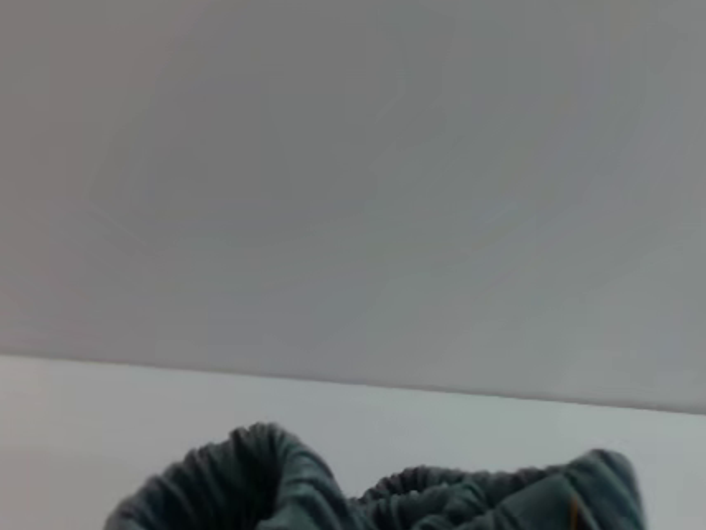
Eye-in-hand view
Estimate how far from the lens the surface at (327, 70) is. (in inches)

About 12.4 in from the camera.

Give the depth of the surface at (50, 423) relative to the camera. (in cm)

Estimated at 31.6 cm.

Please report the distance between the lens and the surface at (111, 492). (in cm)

30.6 cm from the camera.

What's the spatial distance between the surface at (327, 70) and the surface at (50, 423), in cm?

Estimated: 14.1 cm.

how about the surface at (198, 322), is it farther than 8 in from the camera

Yes.

